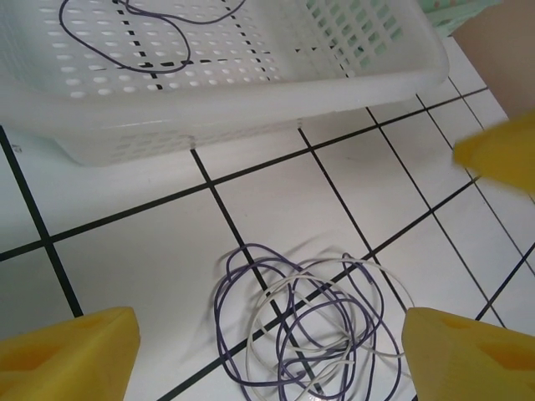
Prompt: If you ran np.flipud on the photo, which side would the teal basket at x=446, y=14 appear on, right or left?
Response: Right.

Prompt: Pulling the teal basket at x=446, y=14 to centre it in the picture: is the leading edge its left or right side?
Response: Left.

